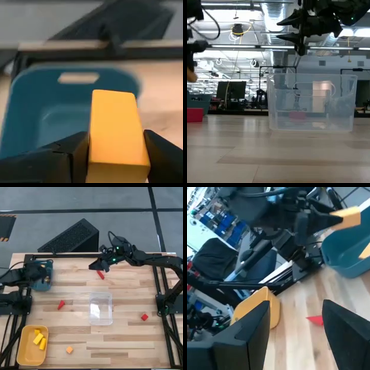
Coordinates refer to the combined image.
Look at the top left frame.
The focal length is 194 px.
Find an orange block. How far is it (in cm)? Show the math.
Pixel: (115, 141)
Endpoints: (89, 142), (145, 146)
Size in the image = sqrt((145 - 89)^2 + (146 - 142)^2) = 56 px
Actual size: about 2.7 cm
Depth = focal length * actual size / size in the image = 194 * 2.7 / 56 = 9.4 cm
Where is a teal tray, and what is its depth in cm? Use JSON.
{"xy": [41, 117], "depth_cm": 27.0}
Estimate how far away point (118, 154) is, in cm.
9.1
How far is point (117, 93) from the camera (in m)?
0.13
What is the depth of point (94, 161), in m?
0.09
